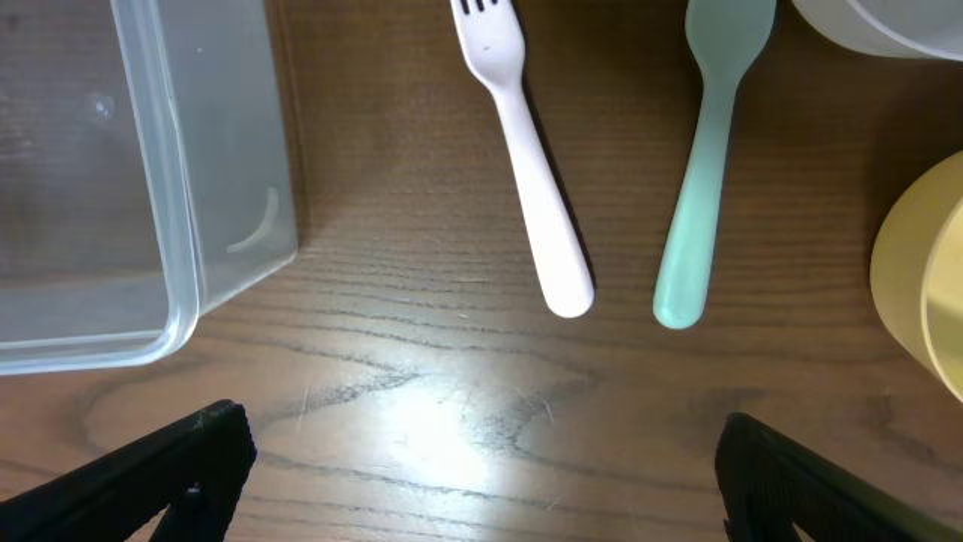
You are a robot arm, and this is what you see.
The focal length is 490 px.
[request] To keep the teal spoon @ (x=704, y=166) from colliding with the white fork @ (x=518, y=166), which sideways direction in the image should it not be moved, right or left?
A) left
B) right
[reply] A)
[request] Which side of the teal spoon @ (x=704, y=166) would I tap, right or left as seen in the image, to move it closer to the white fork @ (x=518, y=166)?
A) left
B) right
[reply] B)
